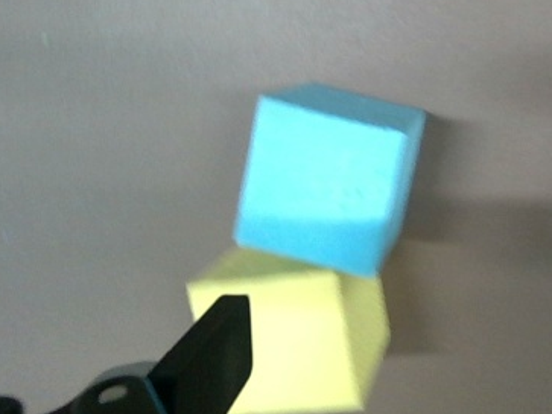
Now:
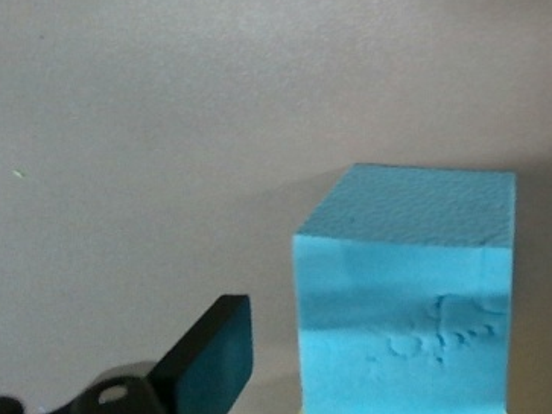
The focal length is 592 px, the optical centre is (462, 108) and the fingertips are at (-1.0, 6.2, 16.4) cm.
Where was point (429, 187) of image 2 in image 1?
[364, 104]
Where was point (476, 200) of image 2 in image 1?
[393, 115]
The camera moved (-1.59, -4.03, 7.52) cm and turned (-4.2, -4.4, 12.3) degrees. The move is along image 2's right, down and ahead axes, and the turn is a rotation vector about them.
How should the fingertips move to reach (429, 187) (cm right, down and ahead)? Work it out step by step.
Match in image 1: (364, 104)
Lens distortion: small
With the camera's turn undone = (364, 104) rotated by (4.2, 4.4, -12.3) degrees = (407, 77)
Disparity in y = 77 - 187 = -110 px
Pixels from centre = 77 - 108 = -31 px
Depth = (focal length · move down - pixels from centre · move ahead) / disparity = (592 · (-4.03) - (-31) · 7.52) / (-110) = (-2385.76 - (-233.12)) / (-110) = -2152.64 / (-110) = 19.6 cm
Right of the camera = (x - centre x) · depth / focal length = (429 - 462) · 19.6 / 592 = -1.1 cm
Down from the camera = (y - centre y) · depth / focal length = (187 - 108) · 19.6 / 592 = 2.6 cm
Offset = (right, down, depth) - fingertips = (-1.1, 2.6, 19.6) - (-1.0, 6.2, 16.4) = (-0.1, -3.6, 3.2) cm
Between the fingers? no
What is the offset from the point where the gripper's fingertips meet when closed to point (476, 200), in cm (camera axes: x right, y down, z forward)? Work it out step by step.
Match in image 1: (393, 115)
Lens distortion: small
With the camera's turn undone = (393, 115) rotated by (4.2, 4.4, -12.3) degrees = (437, 82)
Disparity in y = 82 - 200 = -118 px
Pixels from centre = 82 - 108 = -26 px
Depth = (focal length · move down - pixels from centre · move ahead) / disparity = (592 · (-4.03) - (-26) · 7.52) / (-118) = (-2385.76 - (-195.52)) / (-118) = -2190.24 / (-118) = 18.6 cm
Right of the camera = (x - centre x) · depth / focal length = (476 - 462) · 18.6 / 592 = 0.4 cm
Down from the camera = (y - centre y) · depth / focal length = (200 - 108) · 18.6 / 592 = 2.9 cm
Offset = (right, down, depth) - fingertips = (0.4, 2.9, 18.6) - (-1.0, 6.2, 16.4) = (1.4, -3.3, 2.2) cm
Between the fingers? no
